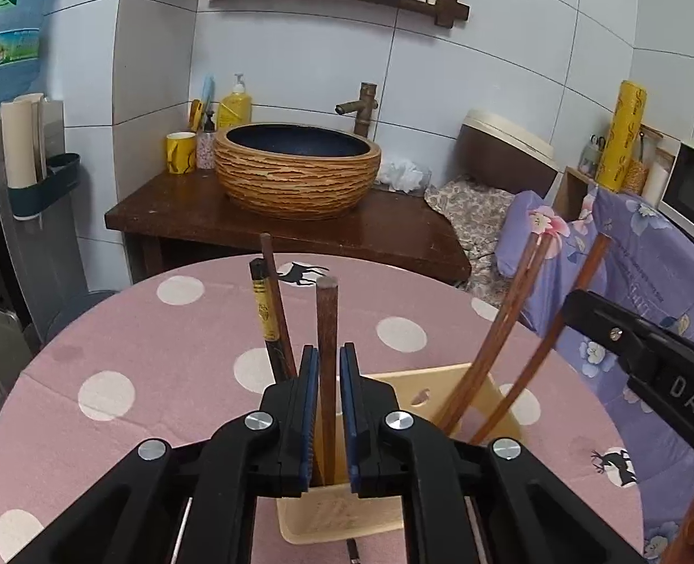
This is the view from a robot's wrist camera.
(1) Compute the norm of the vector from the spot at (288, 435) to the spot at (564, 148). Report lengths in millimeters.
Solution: 1264
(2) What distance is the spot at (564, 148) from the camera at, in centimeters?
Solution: 96
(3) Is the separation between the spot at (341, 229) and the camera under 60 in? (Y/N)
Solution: Y
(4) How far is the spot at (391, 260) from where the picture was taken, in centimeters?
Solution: 66
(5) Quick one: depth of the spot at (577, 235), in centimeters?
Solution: 66
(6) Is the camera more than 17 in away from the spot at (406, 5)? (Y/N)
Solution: Y
